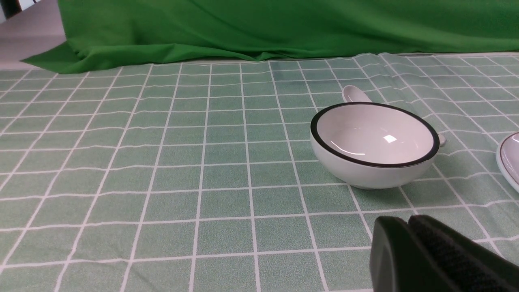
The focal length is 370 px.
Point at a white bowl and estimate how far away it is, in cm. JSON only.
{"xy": [375, 144], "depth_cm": 36.8}
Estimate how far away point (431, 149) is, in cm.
31.4
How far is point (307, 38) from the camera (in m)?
0.620
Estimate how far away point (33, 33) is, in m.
0.722
